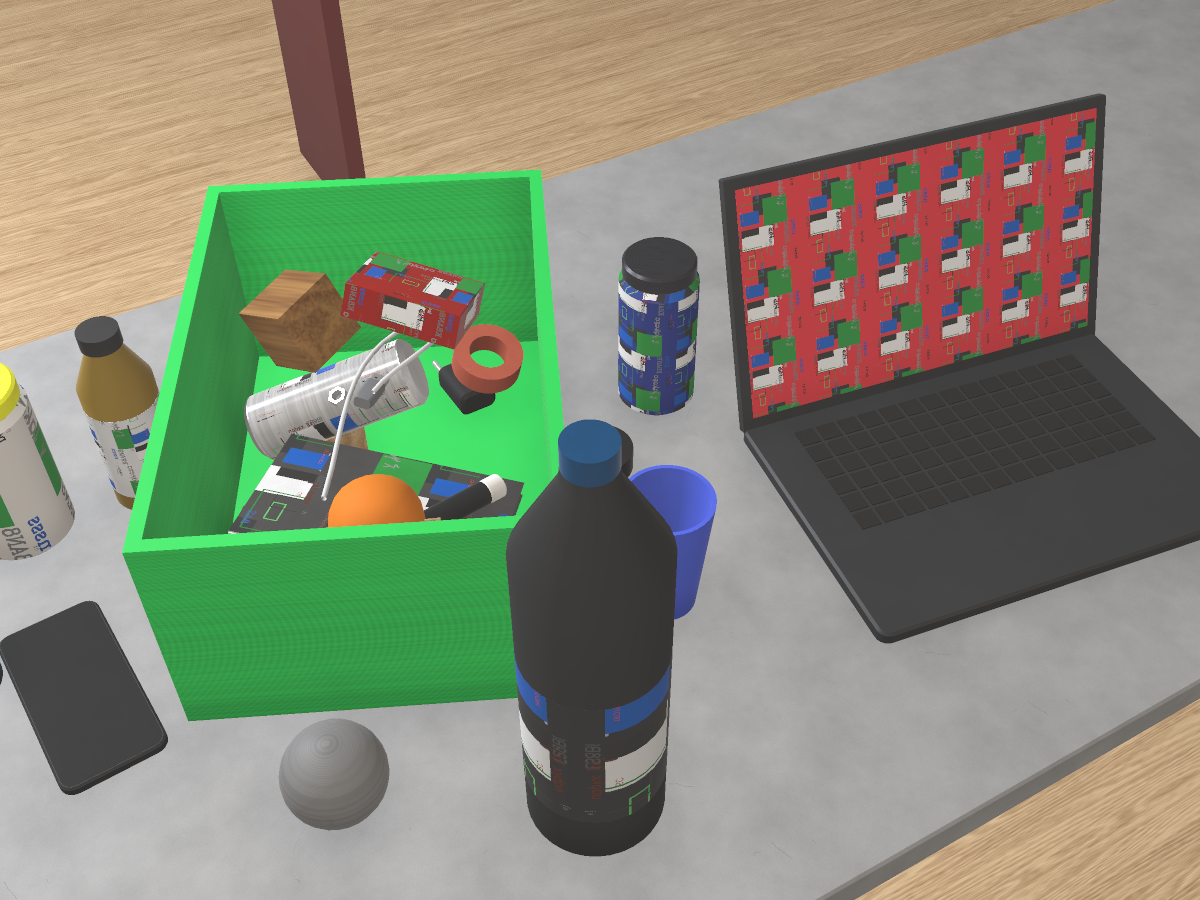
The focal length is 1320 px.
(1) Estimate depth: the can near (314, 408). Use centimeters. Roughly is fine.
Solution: Approx. 99 centimeters.
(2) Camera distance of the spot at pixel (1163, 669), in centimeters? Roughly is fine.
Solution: Approx. 91 centimeters.
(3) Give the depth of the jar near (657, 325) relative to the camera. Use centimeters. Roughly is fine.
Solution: Approx. 102 centimeters.
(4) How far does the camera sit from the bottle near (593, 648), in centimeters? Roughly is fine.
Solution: Approx. 66 centimeters.
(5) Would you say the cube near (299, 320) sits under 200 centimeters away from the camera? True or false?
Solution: True.
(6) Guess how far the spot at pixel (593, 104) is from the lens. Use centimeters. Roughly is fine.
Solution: Approx. 275 centimeters.
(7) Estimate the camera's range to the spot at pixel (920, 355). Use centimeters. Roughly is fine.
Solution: Approx. 109 centimeters.
